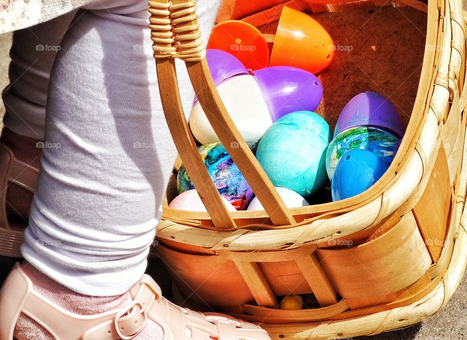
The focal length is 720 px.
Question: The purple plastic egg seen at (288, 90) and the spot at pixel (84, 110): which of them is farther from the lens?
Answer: The purple plastic egg seen at (288, 90), it's more distant.

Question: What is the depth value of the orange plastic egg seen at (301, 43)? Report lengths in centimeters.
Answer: Looks like 51.3 centimeters.

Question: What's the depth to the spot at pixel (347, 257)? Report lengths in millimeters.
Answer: Around 392 millimeters.

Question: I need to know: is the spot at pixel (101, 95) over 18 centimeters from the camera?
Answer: Yes

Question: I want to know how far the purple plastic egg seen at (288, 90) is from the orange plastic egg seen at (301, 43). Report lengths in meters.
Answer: It comes to 0.050 meters.

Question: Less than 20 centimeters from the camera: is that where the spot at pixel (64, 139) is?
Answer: No

